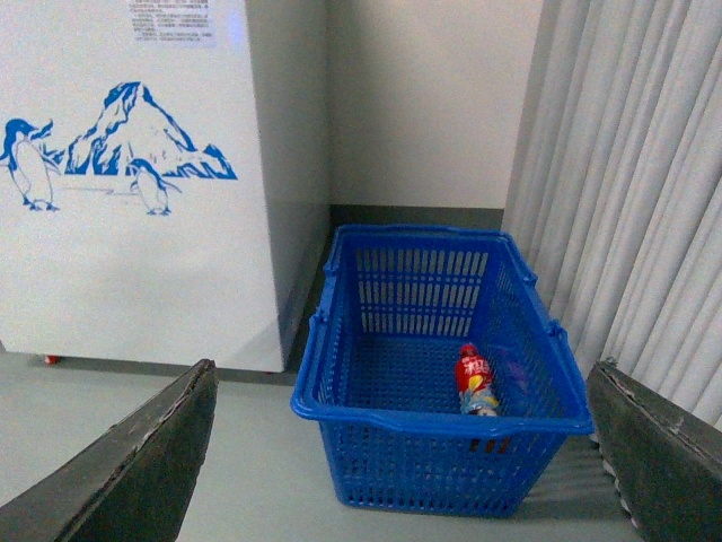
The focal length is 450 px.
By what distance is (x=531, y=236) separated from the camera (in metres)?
0.97

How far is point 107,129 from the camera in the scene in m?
0.55

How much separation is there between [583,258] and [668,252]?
0.774ft

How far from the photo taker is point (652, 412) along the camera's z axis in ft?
0.27

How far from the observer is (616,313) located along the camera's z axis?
2.167ft

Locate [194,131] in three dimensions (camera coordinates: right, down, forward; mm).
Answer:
(-203, -177, 545)

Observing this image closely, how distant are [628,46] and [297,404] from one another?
60.4 centimetres

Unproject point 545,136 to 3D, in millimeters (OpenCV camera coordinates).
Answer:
(352, -269, 856)

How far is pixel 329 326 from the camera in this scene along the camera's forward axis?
0.62 metres

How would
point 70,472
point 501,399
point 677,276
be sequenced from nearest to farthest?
point 70,472 < point 677,276 < point 501,399

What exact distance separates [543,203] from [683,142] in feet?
1.41

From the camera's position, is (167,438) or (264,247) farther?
(264,247)

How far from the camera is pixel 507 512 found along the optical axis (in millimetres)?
601

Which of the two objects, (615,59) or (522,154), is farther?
(522,154)

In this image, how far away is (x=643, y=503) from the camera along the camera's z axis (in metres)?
0.08

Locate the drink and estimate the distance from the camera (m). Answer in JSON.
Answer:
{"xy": [475, 381], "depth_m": 0.716}

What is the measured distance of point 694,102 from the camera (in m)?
0.48

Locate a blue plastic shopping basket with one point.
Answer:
[351, 409]

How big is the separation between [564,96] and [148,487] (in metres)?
0.91
